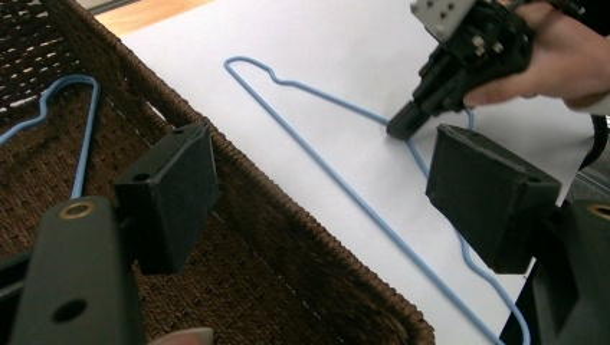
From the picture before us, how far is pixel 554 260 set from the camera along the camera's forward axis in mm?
67

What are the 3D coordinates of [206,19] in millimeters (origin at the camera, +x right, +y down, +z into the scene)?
(-133, -209, 424)

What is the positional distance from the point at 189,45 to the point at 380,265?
0.34m

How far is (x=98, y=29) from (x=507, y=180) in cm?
24.2

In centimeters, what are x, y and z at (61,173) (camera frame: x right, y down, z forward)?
(-20.7, 0.1, 26.4)

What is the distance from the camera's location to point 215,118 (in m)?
0.32

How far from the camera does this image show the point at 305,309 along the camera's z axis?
0.22m

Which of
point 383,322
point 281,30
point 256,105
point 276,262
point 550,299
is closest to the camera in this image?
point 550,299

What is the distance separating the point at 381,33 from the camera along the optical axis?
0.45 metres

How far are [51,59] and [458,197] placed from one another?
1.213 feet

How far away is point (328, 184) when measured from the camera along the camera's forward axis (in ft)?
0.94

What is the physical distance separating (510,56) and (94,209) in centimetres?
28.2

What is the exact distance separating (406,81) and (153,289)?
1.145ft

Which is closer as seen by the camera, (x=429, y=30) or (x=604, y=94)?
(x=429, y=30)

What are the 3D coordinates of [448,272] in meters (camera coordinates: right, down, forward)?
(0.117, 0.081, 0.250)

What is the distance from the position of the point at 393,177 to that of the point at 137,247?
0.841ft

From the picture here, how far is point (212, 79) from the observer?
0.35 m

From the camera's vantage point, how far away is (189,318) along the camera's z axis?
0.21 meters

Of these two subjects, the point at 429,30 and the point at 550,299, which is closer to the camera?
the point at 550,299

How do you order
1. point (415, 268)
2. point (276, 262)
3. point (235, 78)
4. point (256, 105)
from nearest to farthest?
point (276, 262)
point (415, 268)
point (256, 105)
point (235, 78)

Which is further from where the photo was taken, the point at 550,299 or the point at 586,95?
the point at 586,95

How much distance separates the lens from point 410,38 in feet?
1.46

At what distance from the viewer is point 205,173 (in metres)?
0.10
